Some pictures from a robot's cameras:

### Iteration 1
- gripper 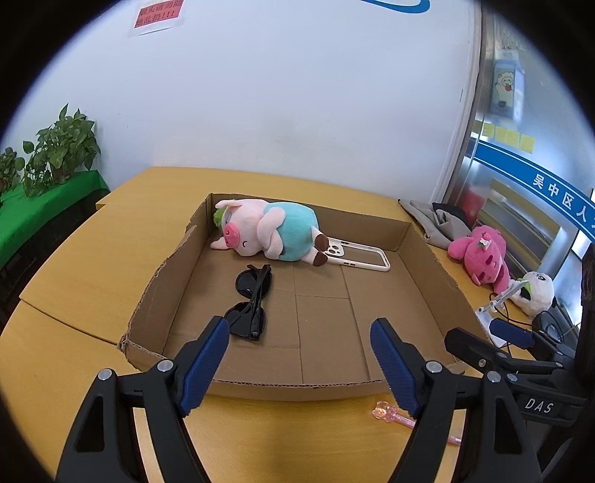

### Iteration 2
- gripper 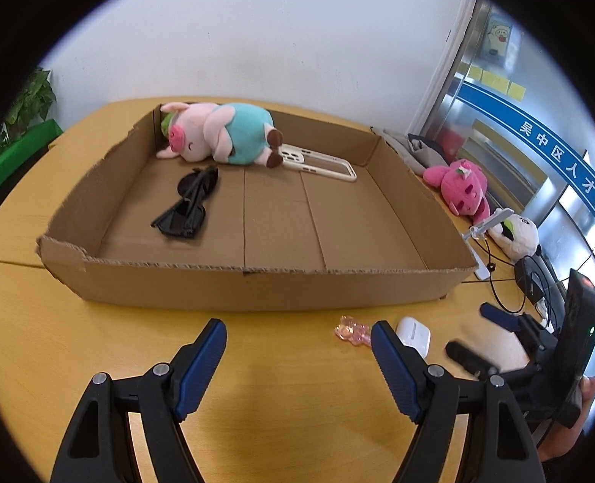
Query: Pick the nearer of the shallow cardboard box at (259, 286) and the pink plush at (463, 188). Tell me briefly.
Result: The shallow cardboard box, it seems.
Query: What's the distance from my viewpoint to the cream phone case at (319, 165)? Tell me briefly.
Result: About 0.413 m from the camera.
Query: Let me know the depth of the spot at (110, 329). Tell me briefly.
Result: 0.145 m.
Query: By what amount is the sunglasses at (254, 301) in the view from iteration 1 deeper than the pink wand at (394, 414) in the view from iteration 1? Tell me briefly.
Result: 0.091 m.
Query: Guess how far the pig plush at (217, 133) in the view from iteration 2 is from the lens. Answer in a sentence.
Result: Its depth is about 0.286 m.
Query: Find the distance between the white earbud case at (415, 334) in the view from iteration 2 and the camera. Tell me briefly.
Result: Somewhere near 0.200 m.
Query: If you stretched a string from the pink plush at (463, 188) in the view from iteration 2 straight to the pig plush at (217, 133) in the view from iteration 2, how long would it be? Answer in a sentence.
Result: That's roughly 0.538 m.
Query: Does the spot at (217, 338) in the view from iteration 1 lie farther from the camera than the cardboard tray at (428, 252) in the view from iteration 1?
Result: No.
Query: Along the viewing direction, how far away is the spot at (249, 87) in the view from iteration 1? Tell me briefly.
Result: 0.644 m from the camera.
